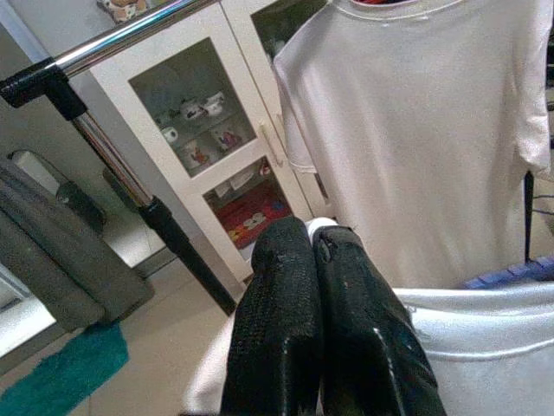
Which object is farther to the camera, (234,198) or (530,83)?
(234,198)

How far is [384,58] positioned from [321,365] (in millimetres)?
529

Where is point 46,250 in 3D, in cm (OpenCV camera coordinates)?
(-75.8, 13.3, 113.9)

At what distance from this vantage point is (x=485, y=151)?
566mm

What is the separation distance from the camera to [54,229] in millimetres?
1114

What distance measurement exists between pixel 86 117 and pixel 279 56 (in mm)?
310

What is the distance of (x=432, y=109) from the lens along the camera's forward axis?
53.9 cm

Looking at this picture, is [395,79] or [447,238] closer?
[395,79]

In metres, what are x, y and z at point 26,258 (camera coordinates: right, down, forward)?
(-0.788, 0.152, 1.090)

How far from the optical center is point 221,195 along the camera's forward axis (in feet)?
3.772

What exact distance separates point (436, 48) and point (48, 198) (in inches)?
44.76

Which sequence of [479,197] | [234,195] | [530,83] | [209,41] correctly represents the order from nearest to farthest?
[530,83], [479,197], [209,41], [234,195]

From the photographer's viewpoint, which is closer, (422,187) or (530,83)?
(530,83)

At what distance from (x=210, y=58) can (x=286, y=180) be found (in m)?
0.437

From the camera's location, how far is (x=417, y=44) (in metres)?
0.485

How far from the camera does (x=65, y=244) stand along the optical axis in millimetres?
1147

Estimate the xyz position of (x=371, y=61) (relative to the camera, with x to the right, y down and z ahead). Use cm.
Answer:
(13.7, -21.8, 51.4)

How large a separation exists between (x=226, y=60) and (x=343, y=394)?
0.971 m

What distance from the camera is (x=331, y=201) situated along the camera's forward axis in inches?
26.78

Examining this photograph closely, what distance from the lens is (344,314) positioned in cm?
6.1

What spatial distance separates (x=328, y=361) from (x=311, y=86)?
0.539 meters

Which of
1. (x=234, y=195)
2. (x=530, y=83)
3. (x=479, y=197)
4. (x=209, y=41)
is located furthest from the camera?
(x=234, y=195)

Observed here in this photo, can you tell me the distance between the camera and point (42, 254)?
112.0 centimetres
